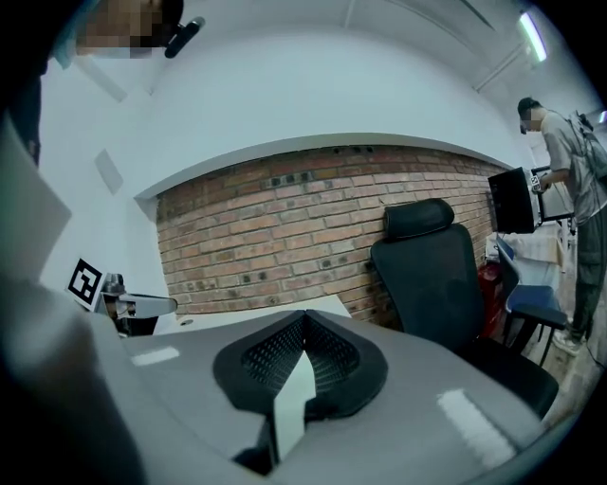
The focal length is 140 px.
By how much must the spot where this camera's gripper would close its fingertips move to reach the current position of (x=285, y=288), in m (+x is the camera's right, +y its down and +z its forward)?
(-0.087, 0.163, 0.505)

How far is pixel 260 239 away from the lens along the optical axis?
61.3 centimetres

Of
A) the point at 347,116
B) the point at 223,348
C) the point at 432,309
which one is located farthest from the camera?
the point at 347,116

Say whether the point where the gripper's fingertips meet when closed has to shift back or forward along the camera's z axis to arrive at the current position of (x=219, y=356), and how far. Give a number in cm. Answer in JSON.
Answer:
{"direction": "back", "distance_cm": 6.5}

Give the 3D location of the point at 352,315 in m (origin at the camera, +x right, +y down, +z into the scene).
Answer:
(0.219, 0.365, 0.620)

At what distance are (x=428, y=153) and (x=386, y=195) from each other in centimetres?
50.9

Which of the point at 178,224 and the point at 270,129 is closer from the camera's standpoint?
the point at 270,129

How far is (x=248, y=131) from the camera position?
0.47 metres

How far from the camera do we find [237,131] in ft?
1.54

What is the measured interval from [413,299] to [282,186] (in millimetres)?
723

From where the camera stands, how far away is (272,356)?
6.4 centimetres

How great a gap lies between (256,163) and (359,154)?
20.39 inches

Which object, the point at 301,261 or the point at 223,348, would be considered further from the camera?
the point at 301,261

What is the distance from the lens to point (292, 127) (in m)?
0.48

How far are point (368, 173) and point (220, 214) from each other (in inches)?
29.26

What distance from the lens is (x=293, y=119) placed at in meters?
0.48

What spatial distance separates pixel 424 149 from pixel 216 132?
1163 millimetres

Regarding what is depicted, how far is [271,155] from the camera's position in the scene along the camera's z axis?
2.048 ft

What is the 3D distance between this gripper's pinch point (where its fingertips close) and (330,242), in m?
0.53

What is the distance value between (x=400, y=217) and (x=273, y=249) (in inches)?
21.93

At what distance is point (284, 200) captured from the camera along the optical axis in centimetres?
62.3

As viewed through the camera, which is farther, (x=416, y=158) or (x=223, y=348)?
(x=416, y=158)

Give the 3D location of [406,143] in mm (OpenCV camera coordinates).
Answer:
(536, -517, 590)

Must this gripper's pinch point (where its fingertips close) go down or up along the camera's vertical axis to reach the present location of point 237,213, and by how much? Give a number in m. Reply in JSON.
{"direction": "up", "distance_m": 0.173}

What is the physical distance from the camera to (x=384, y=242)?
55.8cm

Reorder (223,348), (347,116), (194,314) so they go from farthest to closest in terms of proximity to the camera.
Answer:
(194,314) → (347,116) → (223,348)

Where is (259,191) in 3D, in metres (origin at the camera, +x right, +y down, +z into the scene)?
(-0.214, -0.219, 0.619)
